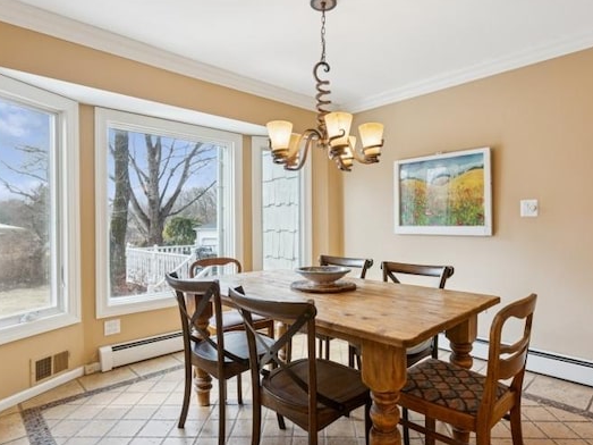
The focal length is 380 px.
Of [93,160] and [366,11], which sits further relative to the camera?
[93,160]

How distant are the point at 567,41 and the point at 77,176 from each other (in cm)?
377

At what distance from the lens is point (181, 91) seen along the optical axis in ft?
10.5

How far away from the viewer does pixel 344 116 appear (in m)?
2.06

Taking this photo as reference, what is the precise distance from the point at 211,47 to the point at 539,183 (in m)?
2.75

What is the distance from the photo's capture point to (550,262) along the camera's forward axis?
112 inches

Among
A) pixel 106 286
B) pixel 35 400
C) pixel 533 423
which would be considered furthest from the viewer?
pixel 106 286

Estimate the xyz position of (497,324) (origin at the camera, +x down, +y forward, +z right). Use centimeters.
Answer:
(37, 132, 73)

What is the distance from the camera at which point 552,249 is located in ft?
9.24

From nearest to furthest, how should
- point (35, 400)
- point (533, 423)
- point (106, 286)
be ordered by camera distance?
point (533, 423)
point (35, 400)
point (106, 286)

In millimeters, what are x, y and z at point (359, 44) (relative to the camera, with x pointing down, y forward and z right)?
(-1344, 2860, 484)

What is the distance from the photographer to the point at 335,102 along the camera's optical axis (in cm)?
429

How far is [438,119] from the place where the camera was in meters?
3.52

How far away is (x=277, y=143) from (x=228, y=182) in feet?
6.07

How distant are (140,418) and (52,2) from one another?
2.59 m

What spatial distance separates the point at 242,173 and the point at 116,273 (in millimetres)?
1505

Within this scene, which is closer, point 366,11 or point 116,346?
point 366,11

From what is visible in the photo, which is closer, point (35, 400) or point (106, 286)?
point (35, 400)

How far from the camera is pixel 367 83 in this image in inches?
143

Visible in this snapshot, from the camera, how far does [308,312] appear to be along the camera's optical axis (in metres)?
1.45

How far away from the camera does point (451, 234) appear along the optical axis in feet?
11.1

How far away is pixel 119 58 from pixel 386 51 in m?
2.02

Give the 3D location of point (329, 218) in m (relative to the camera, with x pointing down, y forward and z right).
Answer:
(-0.05, 4.33, 0.38)
